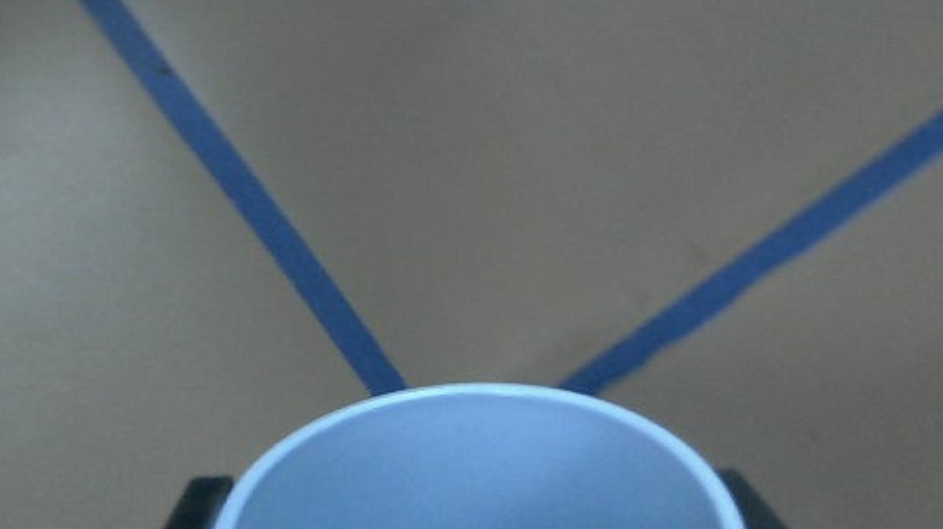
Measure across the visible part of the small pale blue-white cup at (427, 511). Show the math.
Real size ≈ 7.3 cm
Edge pixels: (223, 511), (736, 511)
Apparent size = 736 - 223 = 513 px
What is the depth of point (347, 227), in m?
0.246
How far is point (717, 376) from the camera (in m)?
0.245
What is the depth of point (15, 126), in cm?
24.7
